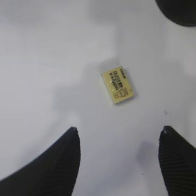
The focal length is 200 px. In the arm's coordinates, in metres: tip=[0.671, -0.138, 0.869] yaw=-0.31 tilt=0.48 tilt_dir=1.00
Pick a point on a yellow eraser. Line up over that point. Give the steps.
Yellow eraser: pixel (118, 85)
Where the gripper would land: (106, 118)
Offset right in the image ≈ 0.011 m
Offset up in the image ≈ 0.033 m
Image right, in the arm's axes = (cos(yaw), sin(yaw)) = (cos(-0.31), sin(-0.31)) = (0.952, -0.305)
Image up, in the arm's axes = (-sin(yaw), cos(yaw)) = (0.305, 0.952)
Move = offset right × image right + offset up × image up = 0.011 × (0.952, -0.305) + 0.033 × (0.305, 0.952) = (0.021, 0.028) m
Target = tip + move = (0.671, -0.138) + (0.021, 0.028) = (0.692, -0.110) m
Length of the move = √(0.021² + 0.028²) = 0.035 m
Lined up before the move (within 0.02 m)? 0.035 ≥ 0.02, so no
